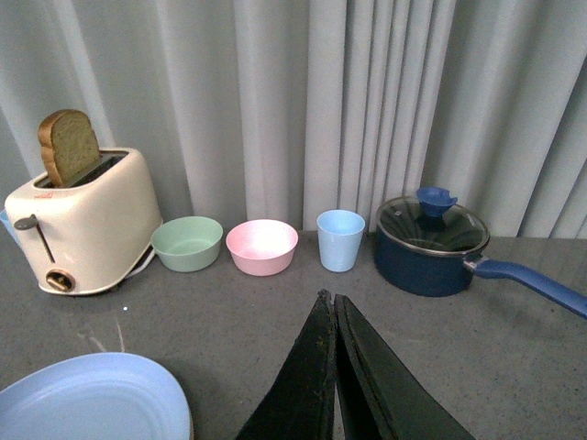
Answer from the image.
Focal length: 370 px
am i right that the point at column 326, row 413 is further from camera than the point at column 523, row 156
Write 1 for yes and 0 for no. 0
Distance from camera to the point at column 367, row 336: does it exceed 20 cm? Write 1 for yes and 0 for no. 0
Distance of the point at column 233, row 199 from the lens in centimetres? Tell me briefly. I'd say 71.9 cm.
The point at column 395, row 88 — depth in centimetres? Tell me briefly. 56.3 cm, roughly.
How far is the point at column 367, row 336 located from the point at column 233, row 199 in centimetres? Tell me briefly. It comes to 65.7 cm.
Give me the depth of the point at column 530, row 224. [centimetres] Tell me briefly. Looks like 70.9 cm.
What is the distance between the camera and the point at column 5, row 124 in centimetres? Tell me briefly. 64.3 cm or so.
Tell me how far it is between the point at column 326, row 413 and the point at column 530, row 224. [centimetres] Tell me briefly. About 79.5 cm apart.
